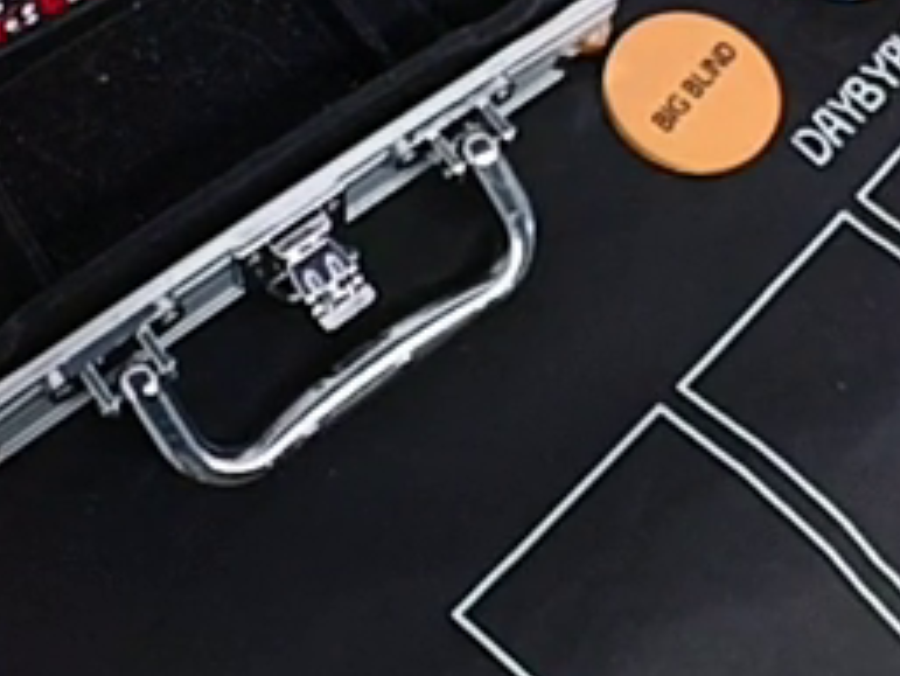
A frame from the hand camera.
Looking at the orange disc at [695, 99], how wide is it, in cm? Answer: 4.8 centimetres
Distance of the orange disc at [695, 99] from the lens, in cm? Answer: 31.6 centimetres
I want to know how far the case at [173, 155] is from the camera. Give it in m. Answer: 0.285 metres
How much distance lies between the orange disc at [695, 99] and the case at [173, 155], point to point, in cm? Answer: 13.7 centimetres
